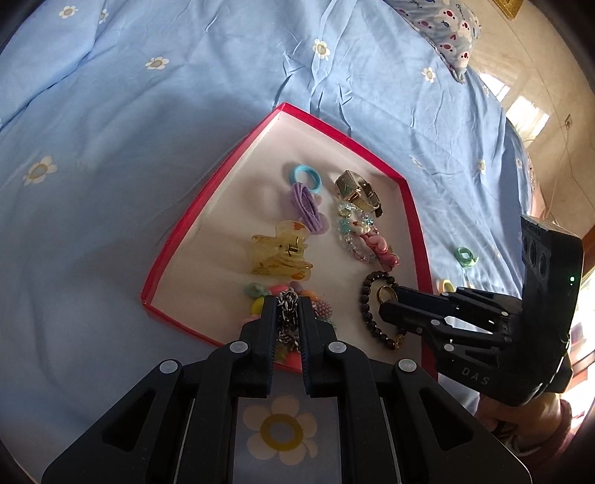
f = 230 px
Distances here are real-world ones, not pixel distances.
| Euclidean the spot at (475, 184)–the spot at (153, 148) | 78 cm. |
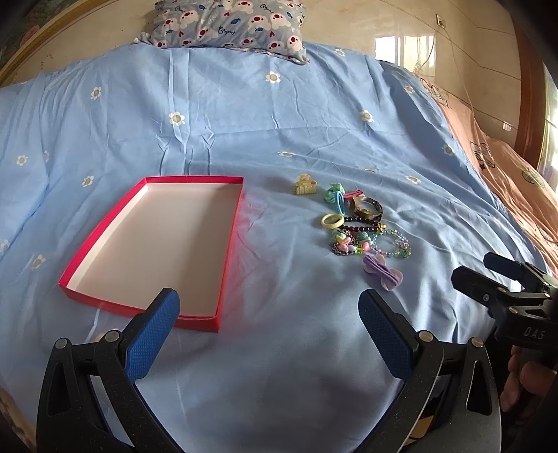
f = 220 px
| Euclidean the spot at (447, 281)–the spot at (299, 139) | 51 cm. |
